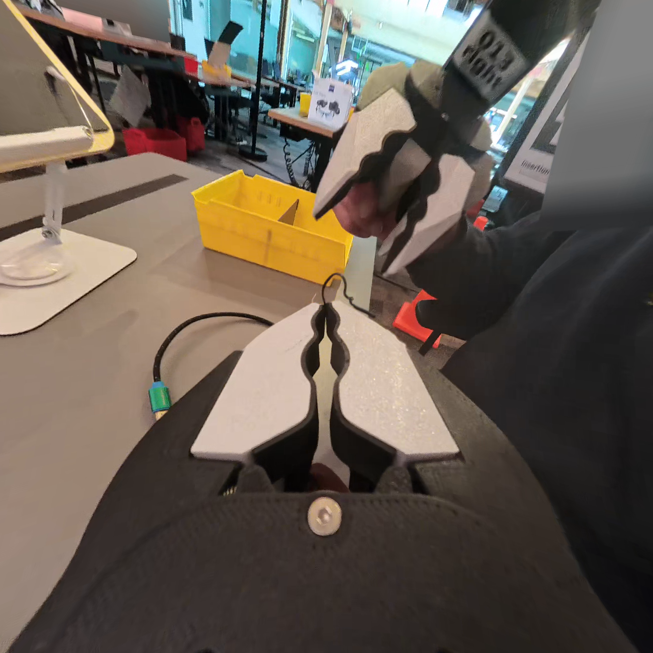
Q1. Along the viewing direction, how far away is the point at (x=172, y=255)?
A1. 50.1cm.

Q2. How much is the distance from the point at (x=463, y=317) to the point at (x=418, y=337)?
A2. 126.0cm.

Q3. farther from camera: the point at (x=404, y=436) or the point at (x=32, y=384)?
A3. The point at (x=32, y=384).

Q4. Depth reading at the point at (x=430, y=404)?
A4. 7.4cm.

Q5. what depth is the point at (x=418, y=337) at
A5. 160.8cm.

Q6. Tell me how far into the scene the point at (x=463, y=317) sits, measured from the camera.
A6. 39.8cm.

